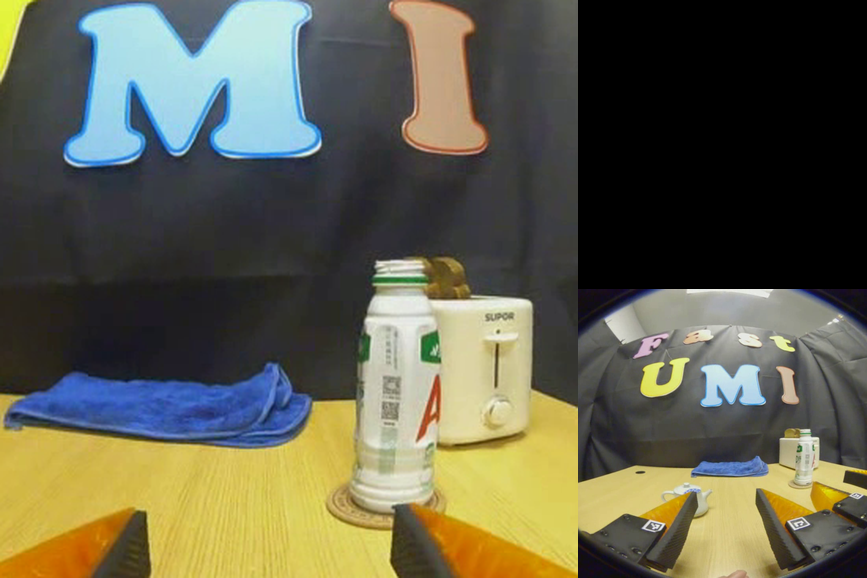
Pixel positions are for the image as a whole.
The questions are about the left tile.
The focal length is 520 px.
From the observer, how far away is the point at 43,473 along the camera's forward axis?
0.39 meters

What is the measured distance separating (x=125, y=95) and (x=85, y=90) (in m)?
0.06

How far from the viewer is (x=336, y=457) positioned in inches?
18.48

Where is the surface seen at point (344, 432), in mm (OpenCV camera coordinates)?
(64, 186, 551)

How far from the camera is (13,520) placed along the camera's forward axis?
0.29 meters

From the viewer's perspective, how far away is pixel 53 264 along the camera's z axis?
640 millimetres

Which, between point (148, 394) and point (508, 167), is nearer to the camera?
point (148, 394)

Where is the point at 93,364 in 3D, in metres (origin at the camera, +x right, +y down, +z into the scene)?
(-0.278, 0.122, 0.670)

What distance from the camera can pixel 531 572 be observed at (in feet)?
0.31

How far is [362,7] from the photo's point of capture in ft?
2.24

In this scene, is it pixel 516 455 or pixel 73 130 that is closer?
pixel 516 455

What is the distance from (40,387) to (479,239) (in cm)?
70.4

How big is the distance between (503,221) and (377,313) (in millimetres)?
495

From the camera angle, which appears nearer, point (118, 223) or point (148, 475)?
point (148, 475)

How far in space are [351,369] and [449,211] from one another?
0.983 feet

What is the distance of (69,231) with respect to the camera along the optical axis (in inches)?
25.09

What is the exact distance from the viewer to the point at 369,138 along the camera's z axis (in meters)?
0.68

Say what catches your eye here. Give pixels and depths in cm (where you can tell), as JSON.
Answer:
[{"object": "white toaster", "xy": [482, 367], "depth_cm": 46.6}, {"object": "water bottle", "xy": [395, 406]}, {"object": "round coaster", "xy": [383, 508]}]
